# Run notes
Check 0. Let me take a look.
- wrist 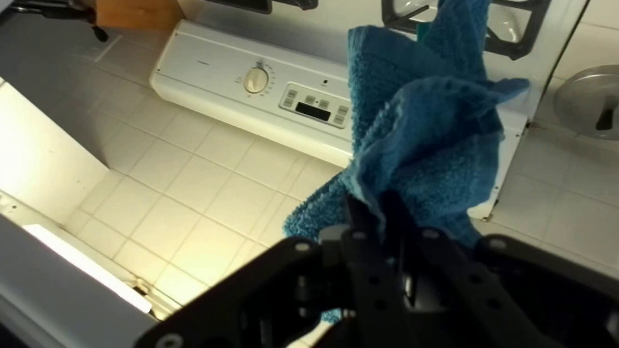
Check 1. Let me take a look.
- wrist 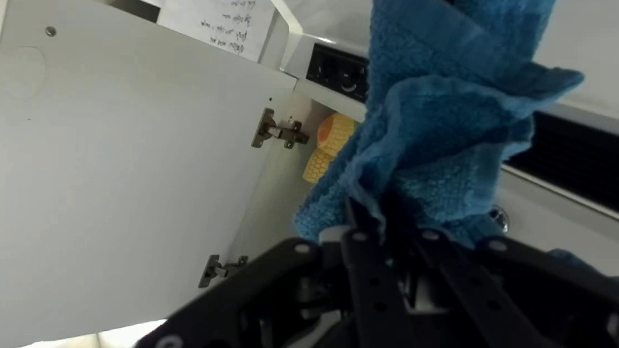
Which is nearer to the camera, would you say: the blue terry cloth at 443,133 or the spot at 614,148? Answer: blue terry cloth at 443,133
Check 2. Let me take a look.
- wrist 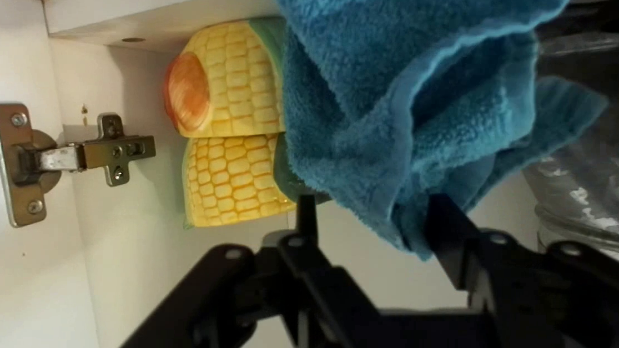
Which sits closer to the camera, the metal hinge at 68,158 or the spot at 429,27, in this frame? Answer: spot at 429,27
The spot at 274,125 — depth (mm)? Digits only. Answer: 232
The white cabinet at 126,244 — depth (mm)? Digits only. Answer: 294
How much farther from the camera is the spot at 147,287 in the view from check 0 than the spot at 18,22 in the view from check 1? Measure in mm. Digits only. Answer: 418
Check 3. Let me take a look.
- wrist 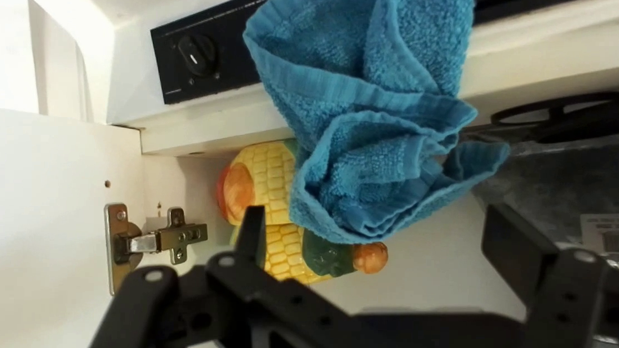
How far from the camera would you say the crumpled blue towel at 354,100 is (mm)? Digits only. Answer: 204
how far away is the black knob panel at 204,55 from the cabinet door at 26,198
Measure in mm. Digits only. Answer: 137
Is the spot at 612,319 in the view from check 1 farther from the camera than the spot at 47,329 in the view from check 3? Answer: no
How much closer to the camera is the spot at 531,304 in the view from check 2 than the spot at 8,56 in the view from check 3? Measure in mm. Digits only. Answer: 283
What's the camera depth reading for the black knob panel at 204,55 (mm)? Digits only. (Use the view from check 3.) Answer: 252
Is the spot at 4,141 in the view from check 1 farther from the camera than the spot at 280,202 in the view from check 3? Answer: yes
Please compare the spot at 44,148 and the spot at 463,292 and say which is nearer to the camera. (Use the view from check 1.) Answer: spot at 463,292
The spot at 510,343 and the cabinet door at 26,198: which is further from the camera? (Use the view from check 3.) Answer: cabinet door at 26,198
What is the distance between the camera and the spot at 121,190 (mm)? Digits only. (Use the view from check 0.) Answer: 916
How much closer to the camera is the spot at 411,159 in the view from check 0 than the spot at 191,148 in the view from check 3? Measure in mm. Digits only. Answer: 173
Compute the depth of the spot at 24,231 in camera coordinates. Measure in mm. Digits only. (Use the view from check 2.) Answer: 221
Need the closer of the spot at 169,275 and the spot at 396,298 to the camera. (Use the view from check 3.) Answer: spot at 169,275
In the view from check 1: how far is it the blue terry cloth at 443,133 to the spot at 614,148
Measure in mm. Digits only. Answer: 229
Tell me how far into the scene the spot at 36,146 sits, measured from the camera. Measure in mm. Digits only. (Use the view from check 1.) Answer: 439
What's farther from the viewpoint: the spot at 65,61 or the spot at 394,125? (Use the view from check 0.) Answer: spot at 65,61
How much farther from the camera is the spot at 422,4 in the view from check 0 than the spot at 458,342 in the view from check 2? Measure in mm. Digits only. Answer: 635
